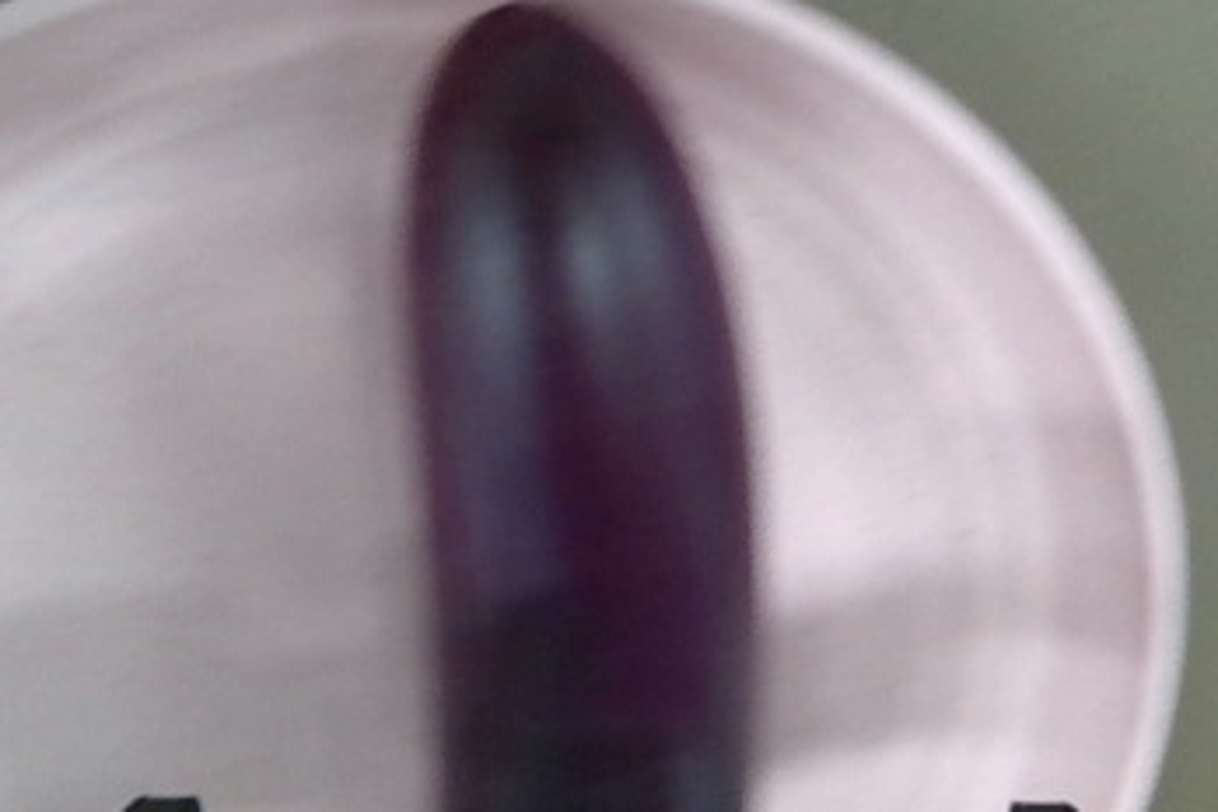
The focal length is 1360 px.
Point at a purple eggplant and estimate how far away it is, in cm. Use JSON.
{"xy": [572, 337], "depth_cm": 14.6}
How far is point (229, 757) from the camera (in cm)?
17.4
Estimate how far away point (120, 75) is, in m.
0.141
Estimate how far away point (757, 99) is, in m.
0.160
